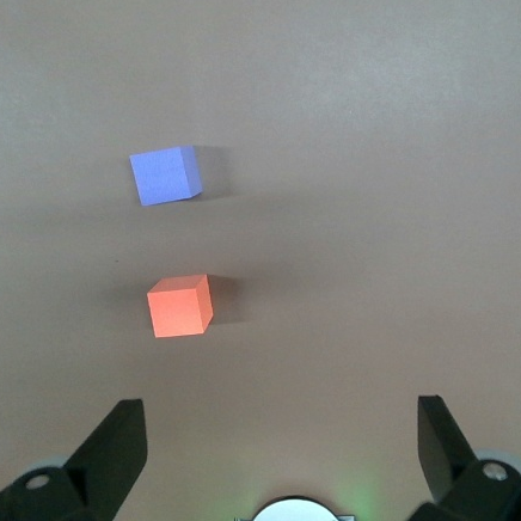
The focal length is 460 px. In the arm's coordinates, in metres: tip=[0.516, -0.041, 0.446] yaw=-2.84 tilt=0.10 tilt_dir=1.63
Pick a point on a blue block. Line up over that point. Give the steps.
Blue block: pixel (167, 177)
Spot straight below the gripper: (309, 207)
Offset right in the picture ≈ -0.160 m
Offset up in the picture ≈ 0.047 m
Picture right, in the arm's axes = (cos(yaw), sin(yaw)) = (cos(-2.84), sin(-2.84)) = (-0.955, -0.297)
Picture up, in the arm's axes = (-sin(yaw), cos(yaw)) = (0.297, -0.955)
Move = offset right × picture right + offset up × picture up = -0.160 × (-0.955, -0.297) + 0.047 × (0.297, -0.955) = (0.167, 0.003) m
New position = tip + move = (0.516, -0.041) + (0.167, 0.003) = (0.683, -0.038) m
Distance to move = √(0.167² + 0.003²) = 0.167 m
Lined up before the move (within 0.02 m)? 0.167 ≥ 0.02, so no
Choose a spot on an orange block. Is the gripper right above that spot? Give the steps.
Orange block: pixel (181, 300)
Spot straight below the gripper: (309, 207)
Offset right in the picture ≈ -0.160 m
Offset up in the picture ≈ -0.107 m
Picture right, in the arm's axes = (cos(yaw), sin(yaw)) = (cos(-2.84), sin(-2.84)) = (-0.955, -0.297)
Picture up, in the arm's axes = (-sin(yaw), cos(yaw)) = (0.297, -0.955)
Move = offset right × picture right + offset up × picture up = -0.160 × (-0.955, -0.297) + (-0.107) × (0.297, -0.955) = (0.121, 0.150) m
New position = tip + move = (0.516, -0.041) + (0.121, 0.150) = (0.637, 0.109) m
Distance to move = √(0.121² + 0.150²) = 0.193 m
Lined up (within 0.02 m)? 0.193 ≥ 0.02, so no
